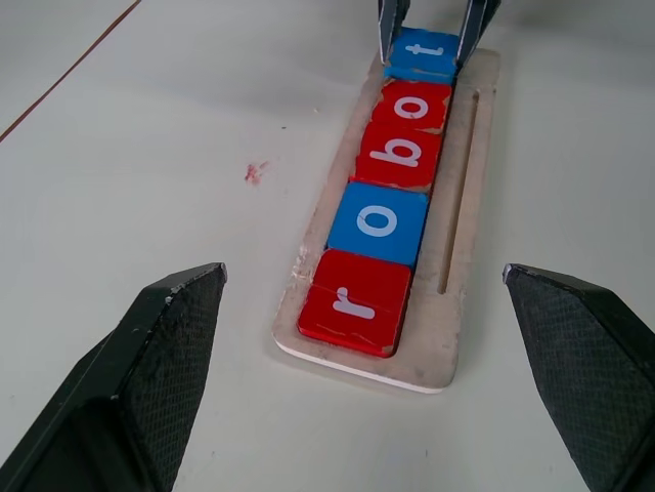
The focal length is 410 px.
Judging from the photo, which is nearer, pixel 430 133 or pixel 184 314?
pixel 184 314

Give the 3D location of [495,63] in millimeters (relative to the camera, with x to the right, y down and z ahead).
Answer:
(80, -89, 191)

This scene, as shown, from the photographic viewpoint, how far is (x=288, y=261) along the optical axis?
0.478 ft

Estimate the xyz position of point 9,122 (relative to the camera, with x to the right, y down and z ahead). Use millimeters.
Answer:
(-153, -61, 191)

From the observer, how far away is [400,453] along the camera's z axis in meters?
0.116

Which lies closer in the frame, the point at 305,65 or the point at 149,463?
the point at 149,463

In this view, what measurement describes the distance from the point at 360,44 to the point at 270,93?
0.055 m

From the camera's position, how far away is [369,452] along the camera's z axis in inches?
4.60

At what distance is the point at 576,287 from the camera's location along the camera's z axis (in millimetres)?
77

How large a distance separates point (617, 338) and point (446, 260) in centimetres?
8.1

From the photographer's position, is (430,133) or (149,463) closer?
(149,463)

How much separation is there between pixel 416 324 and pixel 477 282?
0.028 m

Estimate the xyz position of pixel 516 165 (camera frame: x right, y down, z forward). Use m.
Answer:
(0.076, -0.034, 0.163)

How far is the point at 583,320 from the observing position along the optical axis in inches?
2.82

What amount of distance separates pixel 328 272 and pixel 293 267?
14 mm

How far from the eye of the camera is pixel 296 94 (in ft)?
0.616

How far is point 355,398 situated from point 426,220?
2.69 inches

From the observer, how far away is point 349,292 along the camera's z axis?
0.135 meters

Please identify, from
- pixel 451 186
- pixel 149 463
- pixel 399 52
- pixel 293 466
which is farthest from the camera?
pixel 399 52

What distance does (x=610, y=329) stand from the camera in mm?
66

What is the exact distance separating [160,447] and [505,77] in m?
0.200

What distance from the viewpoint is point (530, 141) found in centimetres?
16.9

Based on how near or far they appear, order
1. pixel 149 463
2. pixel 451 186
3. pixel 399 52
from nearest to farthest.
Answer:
pixel 149 463 → pixel 451 186 → pixel 399 52
